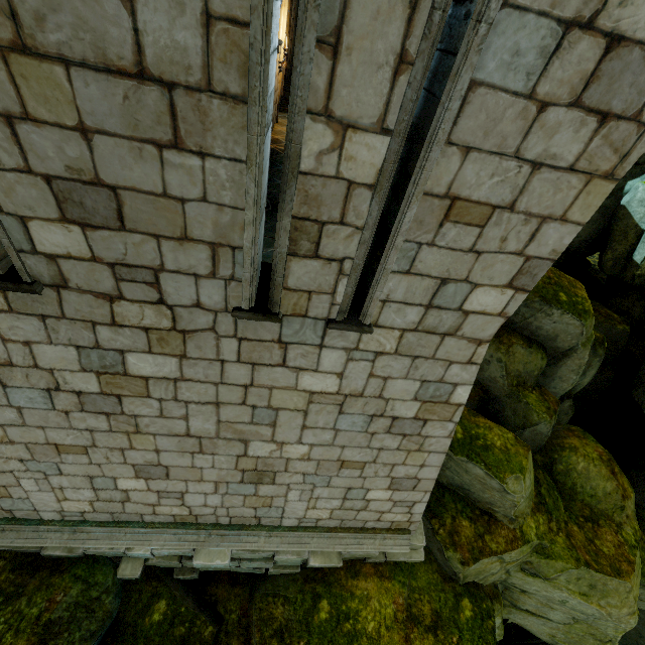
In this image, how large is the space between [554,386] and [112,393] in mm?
10482

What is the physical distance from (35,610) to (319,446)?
4.77 m

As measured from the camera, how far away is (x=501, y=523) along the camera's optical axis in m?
6.91

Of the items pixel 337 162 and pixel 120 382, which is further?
pixel 120 382

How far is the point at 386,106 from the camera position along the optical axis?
2.07m

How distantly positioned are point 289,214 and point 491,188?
5.10ft

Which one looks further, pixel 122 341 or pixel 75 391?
pixel 75 391

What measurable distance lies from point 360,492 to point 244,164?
203 inches

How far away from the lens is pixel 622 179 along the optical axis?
12.2 metres

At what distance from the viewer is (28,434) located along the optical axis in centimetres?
413

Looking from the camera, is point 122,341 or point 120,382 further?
point 120,382

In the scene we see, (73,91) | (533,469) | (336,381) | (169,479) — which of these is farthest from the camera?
(533,469)

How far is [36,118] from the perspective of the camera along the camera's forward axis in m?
2.07

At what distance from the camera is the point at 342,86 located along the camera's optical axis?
1.99m

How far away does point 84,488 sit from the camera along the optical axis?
16.0ft

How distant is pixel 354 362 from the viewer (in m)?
3.74

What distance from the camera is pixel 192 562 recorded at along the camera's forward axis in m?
5.45

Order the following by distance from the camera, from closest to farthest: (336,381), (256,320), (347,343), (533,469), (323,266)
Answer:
1. (323,266)
2. (256,320)
3. (347,343)
4. (336,381)
5. (533,469)

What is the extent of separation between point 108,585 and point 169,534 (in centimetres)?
116

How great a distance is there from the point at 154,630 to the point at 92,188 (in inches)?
263

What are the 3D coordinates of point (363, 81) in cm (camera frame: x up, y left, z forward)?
(148, -25, 198)

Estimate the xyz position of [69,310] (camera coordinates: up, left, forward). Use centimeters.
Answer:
(11, 248, 315)

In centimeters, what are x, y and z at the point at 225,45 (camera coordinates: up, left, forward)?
(159, 56, 185)
